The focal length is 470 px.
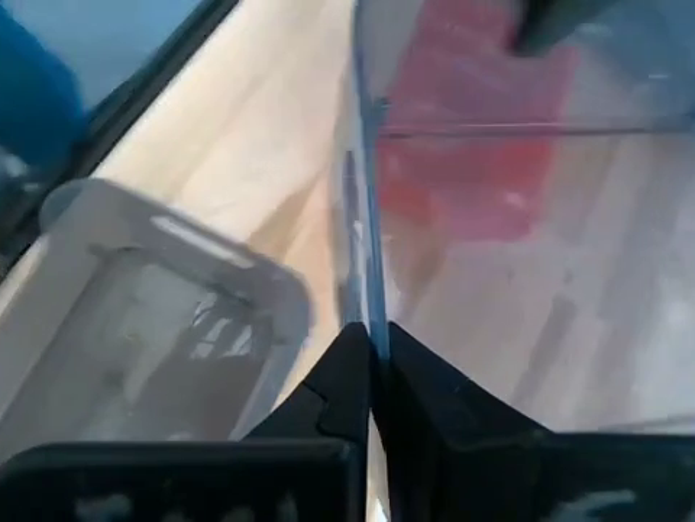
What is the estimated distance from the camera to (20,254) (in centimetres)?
25.9

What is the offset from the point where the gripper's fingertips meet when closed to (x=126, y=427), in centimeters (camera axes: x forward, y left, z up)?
(15.0, 13.0, -7.5)

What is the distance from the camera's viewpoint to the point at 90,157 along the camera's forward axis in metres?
0.28

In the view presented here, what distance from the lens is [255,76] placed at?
12.63 inches

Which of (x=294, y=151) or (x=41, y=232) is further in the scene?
(x=294, y=151)

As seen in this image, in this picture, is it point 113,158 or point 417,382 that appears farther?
point 113,158

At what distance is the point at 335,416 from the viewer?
6.4 centimetres

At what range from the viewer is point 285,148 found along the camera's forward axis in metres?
0.32

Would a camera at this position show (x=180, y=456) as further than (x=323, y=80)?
No

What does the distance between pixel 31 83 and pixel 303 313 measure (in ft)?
0.74

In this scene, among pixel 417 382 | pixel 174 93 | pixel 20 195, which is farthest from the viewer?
pixel 174 93

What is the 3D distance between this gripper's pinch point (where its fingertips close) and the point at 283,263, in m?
0.20

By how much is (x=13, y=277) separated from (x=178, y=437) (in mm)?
131

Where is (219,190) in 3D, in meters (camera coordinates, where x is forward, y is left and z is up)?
(0.299, 0.082, 0.045)

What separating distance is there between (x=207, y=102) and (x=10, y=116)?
11.9cm

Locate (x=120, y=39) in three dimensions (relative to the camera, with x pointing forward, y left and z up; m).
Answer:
(0.305, 0.150, 0.147)

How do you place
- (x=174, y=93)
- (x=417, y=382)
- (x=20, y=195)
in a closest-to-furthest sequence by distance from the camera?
(x=417, y=382) < (x=20, y=195) < (x=174, y=93)

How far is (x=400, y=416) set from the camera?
0.08m

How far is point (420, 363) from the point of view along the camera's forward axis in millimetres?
84

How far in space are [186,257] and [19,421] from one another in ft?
0.41

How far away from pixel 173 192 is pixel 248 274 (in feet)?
0.23

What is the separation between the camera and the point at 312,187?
12.38 inches

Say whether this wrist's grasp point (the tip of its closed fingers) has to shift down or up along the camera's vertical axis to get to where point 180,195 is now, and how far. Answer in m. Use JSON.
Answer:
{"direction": "up", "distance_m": 0.060}

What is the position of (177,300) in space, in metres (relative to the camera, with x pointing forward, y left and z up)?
(0.280, 0.103, -0.024)

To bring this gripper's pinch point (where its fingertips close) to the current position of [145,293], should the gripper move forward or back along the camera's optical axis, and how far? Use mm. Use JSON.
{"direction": "forward", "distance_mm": 167}

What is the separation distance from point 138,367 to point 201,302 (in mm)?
52

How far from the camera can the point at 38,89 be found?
0.28m
